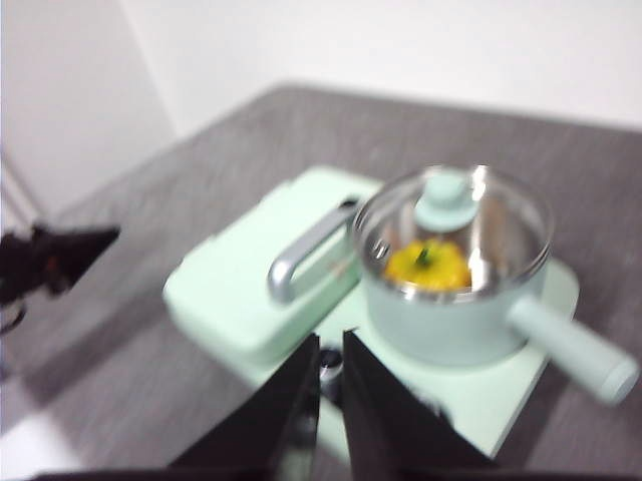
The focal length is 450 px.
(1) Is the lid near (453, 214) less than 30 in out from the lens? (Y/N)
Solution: Y
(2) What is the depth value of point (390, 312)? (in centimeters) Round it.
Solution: 36 cm
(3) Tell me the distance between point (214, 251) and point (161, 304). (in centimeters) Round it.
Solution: 14 cm
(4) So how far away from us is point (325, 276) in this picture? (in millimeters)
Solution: 439 mm
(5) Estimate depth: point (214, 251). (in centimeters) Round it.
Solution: 50 cm
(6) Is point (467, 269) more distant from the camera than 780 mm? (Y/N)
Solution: N
